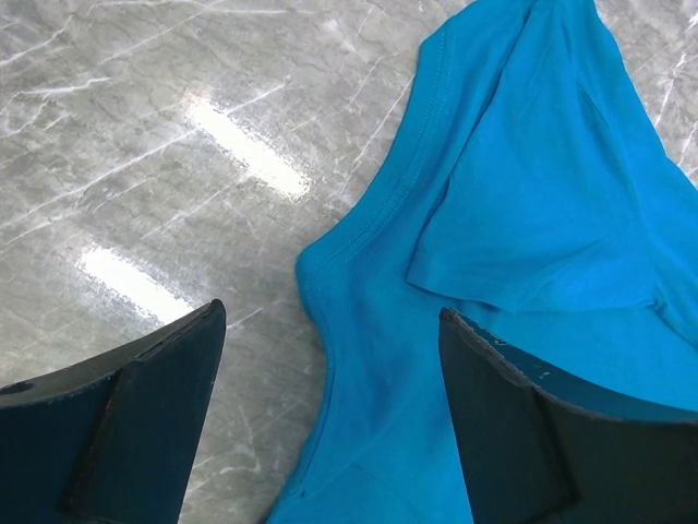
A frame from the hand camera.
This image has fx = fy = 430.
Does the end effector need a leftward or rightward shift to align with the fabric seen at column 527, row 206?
right
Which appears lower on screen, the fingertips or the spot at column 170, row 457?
the spot at column 170, row 457
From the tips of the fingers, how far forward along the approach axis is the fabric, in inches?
5.0 inches
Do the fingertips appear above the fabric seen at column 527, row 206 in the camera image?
no
